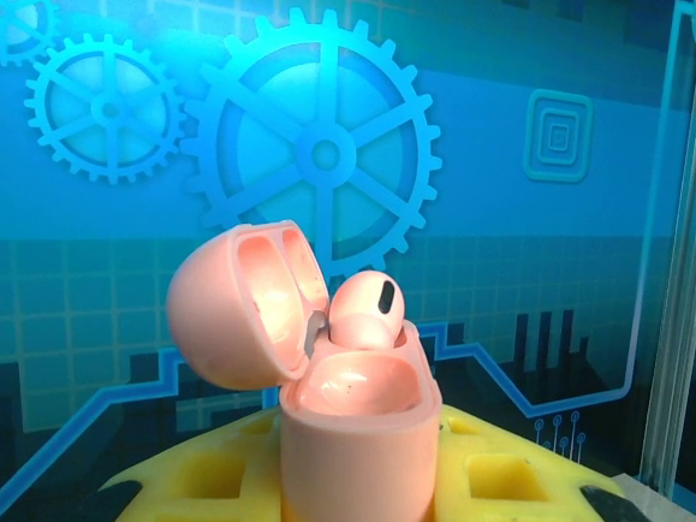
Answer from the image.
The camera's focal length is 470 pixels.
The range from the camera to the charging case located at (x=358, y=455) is 0.052 m.
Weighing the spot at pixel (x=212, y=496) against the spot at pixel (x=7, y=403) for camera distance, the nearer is the spot at pixel (x=212, y=496).
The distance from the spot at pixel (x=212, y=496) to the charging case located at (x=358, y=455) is 0.026 m.
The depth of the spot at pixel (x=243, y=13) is 0.444 m.
